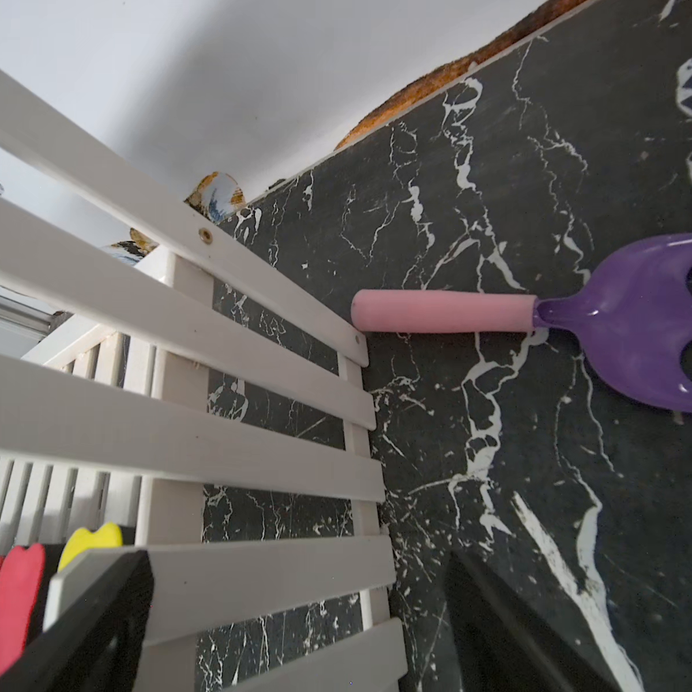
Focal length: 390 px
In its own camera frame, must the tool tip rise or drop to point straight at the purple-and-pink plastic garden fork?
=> Up.
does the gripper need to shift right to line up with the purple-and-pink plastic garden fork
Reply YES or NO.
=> YES.
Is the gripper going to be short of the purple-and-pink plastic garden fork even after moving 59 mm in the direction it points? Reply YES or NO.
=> YES.
